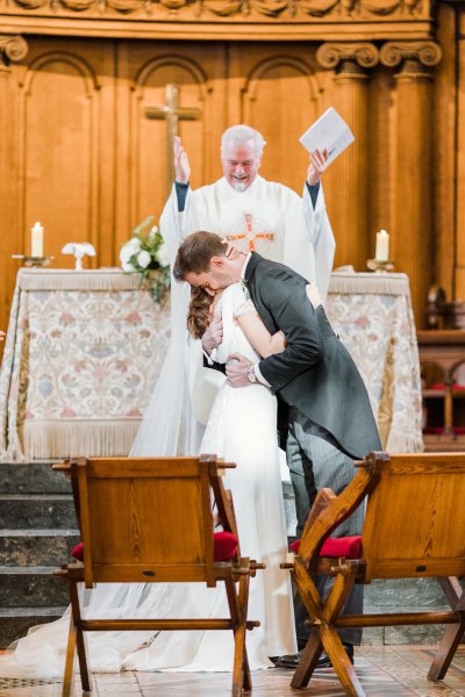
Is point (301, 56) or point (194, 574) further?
point (301, 56)

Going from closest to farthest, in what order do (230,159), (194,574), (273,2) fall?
(194,574)
(230,159)
(273,2)

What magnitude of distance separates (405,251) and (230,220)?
3741mm

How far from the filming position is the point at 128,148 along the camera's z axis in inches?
544

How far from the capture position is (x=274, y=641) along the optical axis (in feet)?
24.0

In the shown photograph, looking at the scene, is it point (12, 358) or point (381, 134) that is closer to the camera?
point (12, 358)

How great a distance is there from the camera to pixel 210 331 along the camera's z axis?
749cm

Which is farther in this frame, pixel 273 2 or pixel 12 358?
pixel 273 2

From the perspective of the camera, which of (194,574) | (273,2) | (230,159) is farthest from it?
(273,2)

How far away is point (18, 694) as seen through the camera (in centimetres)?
673

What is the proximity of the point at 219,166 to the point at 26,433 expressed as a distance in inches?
162

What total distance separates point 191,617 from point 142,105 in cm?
702

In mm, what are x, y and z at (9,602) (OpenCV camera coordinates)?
(-1052, 1200, 8627)

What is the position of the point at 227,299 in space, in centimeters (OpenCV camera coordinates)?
(-2, -20, 742)

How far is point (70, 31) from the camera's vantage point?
524 inches

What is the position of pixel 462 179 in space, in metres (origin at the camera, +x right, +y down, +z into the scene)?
(1.74, -1.28, 13.82)

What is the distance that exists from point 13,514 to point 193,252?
8.60ft

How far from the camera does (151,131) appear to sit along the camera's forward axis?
45.5 ft

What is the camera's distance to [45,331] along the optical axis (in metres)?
10.5

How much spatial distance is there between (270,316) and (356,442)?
0.63 meters

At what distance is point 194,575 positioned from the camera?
632 centimetres

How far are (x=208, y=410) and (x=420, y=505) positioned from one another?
2475mm

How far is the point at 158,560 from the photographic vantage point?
632cm
